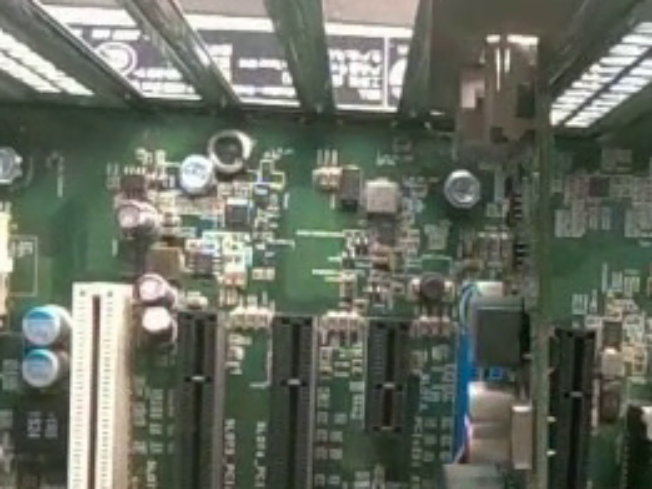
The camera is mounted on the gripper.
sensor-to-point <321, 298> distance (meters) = 0.22
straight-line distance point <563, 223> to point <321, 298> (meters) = 0.06
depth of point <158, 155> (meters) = 0.22
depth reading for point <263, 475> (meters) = 0.22
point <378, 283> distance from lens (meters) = 0.22
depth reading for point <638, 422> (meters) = 0.21
